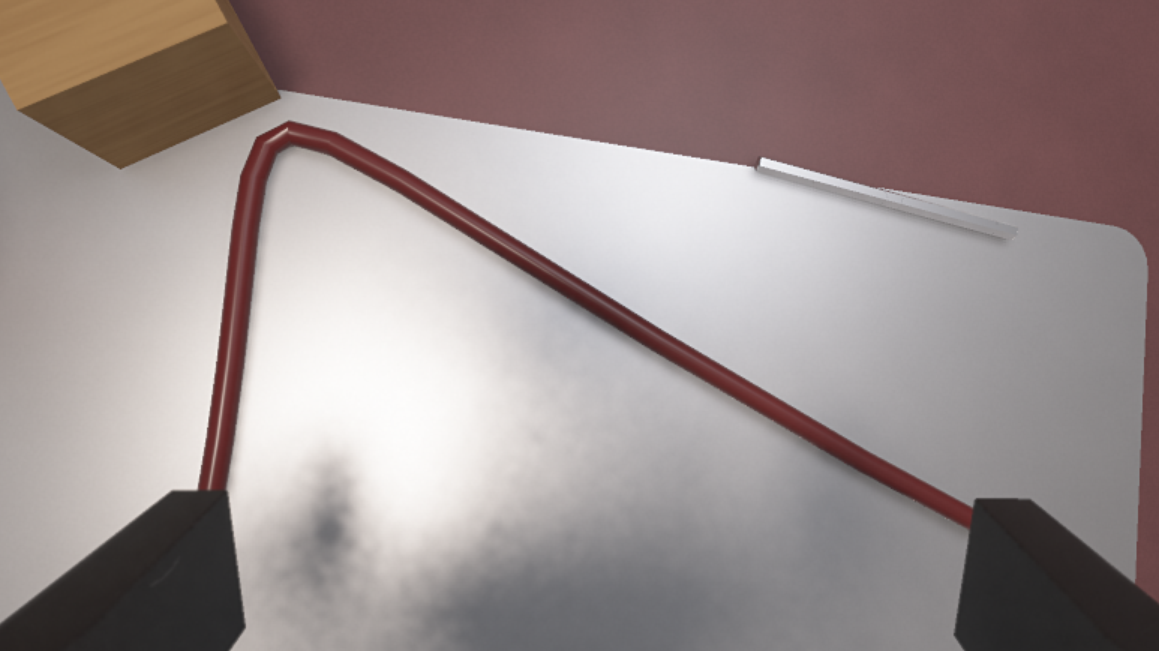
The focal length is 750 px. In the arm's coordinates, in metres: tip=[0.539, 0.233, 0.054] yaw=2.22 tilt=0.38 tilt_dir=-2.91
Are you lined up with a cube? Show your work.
Cube: pixel (116, 47)
Going straight down, the gripper lands at: (552, 489)
Error right in the image ≈ -0.086 m
Error up in the image ≈ 0.088 m
Image right, in the arm's axes = (cos(yaw), sin(yaw)) = (cos(2.22), sin(2.22)) = (-0.605, 0.797)
Image up, in the arm's axes = (-sin(yaw), cos(yaw)) = (-0.797, -0.605)
Move = error right × image right + error up × image up = -0.086 × (-0.605, 0.797) + 0.088 × (-0.797, -0.605) = (-0.018, -0.122) m
Target = tip + move = (0.539, 0.233) + (-0.018, -0.122) = (0.521, 0.111) m
Distance to move = √((-0.018)² + (-0.122)²) = 0.123 m
Lined up (within 0.02 m)? 0.123 ≥ 0.02, so no
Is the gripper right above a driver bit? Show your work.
Driver bit: pixel (885, 198)
Going straight down, the gripper lands at: (552, 489)
Error right in the image ≈ 0.087 m
Error up in the image ≈ 0.076 m
Image right, in the arm's axes = (cos(yaw), sin(yaw)) = (cos(2.22), sin(2.22)) = (-0.605, 0.797)
Image up, in the arm's axes = (-sin(yaw), cos(yaw)) = (-0.797, -0.605)
Move = error right × image right + error up × image up = 0.087 × (-0.605, 0.797) + 0.076 × (-0.797, -0.605) = (-0.113, 0.023) m
Target = tip + move = (0.539, 0.233) + (-0.113, 0.023) = (0.426, 0.256) m
Distance to move = √((-0.113)² + 0.023²) = 0.115 m
Lined up (within 0.02 m)? 0.115 ≥ 0.02, so no
